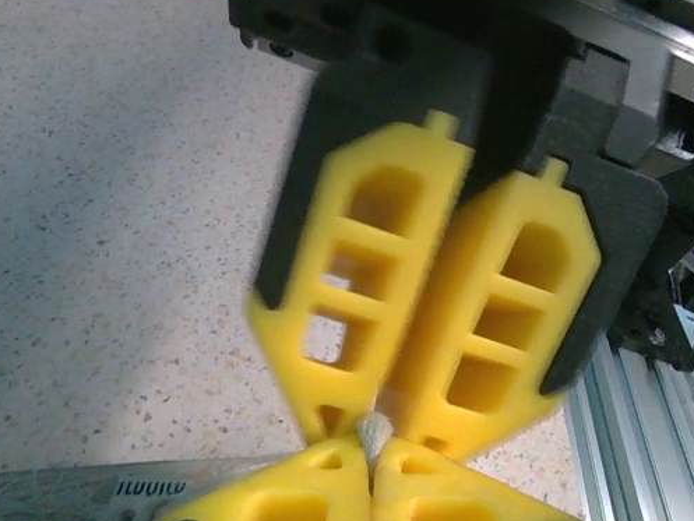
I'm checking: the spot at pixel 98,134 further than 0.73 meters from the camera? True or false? false
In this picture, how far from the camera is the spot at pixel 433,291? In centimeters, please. 9.7 centimeters
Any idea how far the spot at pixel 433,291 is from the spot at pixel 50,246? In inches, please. 10.4 inches
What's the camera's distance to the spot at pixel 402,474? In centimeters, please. 7.6 centimeters
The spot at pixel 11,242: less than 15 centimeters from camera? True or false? false
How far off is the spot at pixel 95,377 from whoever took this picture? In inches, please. 9.9 inches
